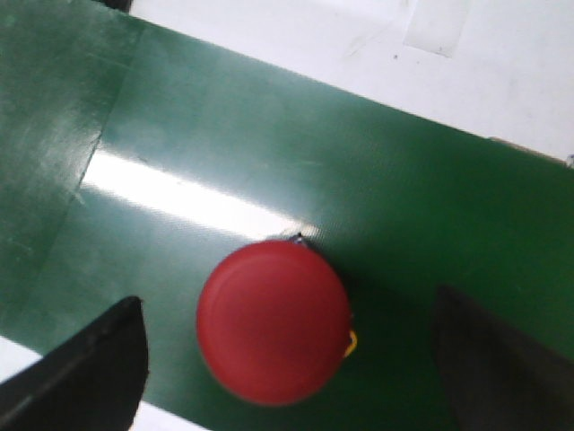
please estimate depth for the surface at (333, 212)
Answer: 0.186 m, roughly.
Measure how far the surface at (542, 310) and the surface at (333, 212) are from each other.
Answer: It's about 0.090 m.
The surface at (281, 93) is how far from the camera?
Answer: It's about 0.194 m away.
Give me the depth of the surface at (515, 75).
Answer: Looks like 0.261 m.
